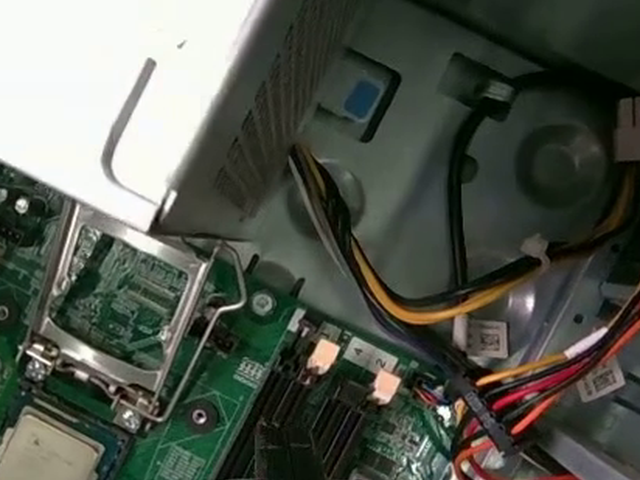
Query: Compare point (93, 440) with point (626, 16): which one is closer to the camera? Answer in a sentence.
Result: It looks like point (626, 16) is nearer.
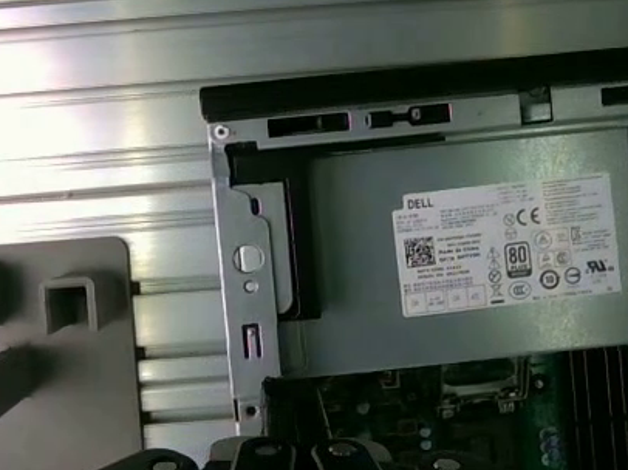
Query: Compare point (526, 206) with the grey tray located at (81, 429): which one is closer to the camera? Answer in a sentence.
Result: It looks like point (526, 206) is nearer.
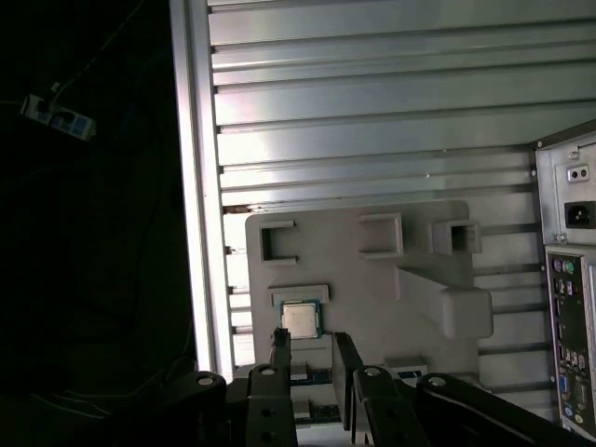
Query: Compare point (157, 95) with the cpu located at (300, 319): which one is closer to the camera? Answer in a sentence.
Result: It looks like the cpu located at (300, 319) is nearer.
